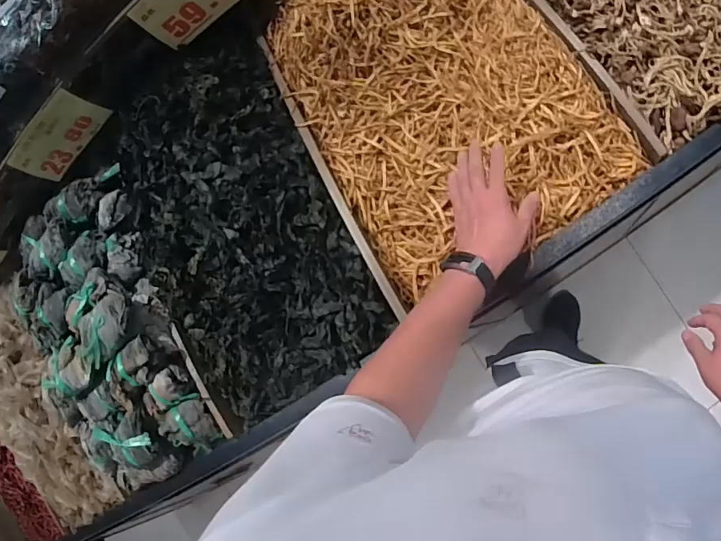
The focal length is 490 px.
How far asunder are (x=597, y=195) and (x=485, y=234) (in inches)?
7.83

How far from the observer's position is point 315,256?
2.465ft

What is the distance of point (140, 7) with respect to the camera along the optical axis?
65.7 centimetres

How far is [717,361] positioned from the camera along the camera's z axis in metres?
0.465

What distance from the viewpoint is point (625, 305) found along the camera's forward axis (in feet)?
4.606

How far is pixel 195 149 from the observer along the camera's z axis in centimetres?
74.9

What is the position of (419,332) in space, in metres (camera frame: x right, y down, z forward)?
(0.059, 0.064, 0.503)

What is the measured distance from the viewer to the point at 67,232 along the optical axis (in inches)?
34.72

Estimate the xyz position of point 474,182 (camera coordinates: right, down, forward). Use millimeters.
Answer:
(145, -113, 613)

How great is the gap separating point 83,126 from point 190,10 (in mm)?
318

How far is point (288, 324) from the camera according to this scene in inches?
30.34

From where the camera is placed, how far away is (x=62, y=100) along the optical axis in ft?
2.357

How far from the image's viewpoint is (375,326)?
73.3 centimetres

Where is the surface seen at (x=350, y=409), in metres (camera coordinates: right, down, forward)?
(-0.012, 0.114, 0.400)
